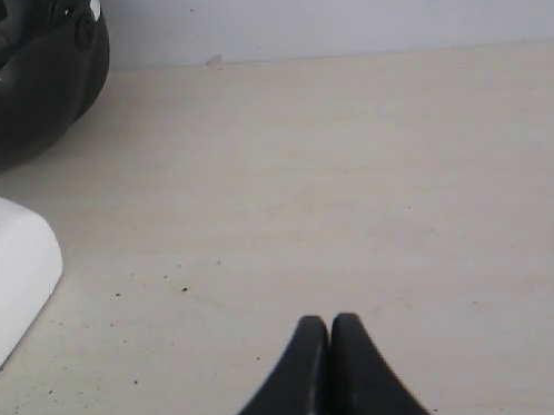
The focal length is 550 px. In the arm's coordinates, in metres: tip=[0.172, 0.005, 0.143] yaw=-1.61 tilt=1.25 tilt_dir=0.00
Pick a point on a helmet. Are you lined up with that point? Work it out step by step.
Helmet: pixel (27, 80)
Going straight down, the gripper lands: below the image
Error right in the image ~ -0.242 m
Error up in the image ~ 0.322 m
Image right, in the arm's axes = (cos(yaw), sin(yaw)) = (cos(-1.61), sin(-1.61)) = (-0.039, -0.999)
Image up, in the arm's axes = (-sin(yaw), cos(yaw)) = (0.999, -0.039)
Move = error right * image right + error up * image up = -0.242 * (-0.039, -0.999) + 0.322 * (0.999, -0.039) = (0.331, 0.229) m
Goal = tip + move = (0.172, 0.005) + (0.331, 0.229) = (0.503, 0.234) m
Distance to move = sqrt(0.331**2 + 0.229**2) = 0.402 m
Lined up (within 0.02 m)? 0.402 >= 0.02, so no
